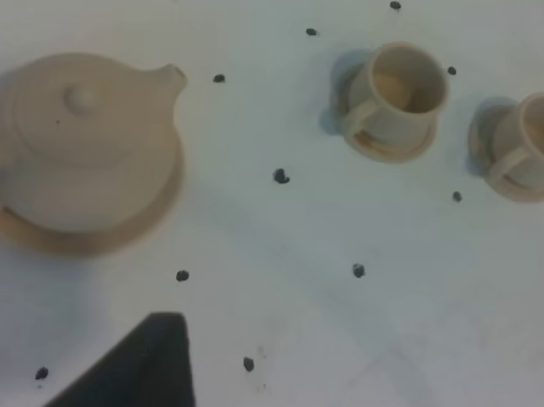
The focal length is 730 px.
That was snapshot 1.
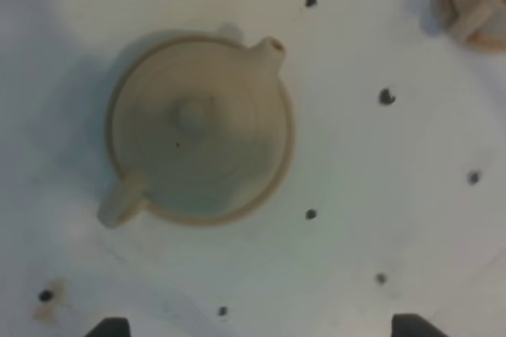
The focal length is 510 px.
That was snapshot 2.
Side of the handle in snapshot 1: right.
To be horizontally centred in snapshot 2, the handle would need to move right.
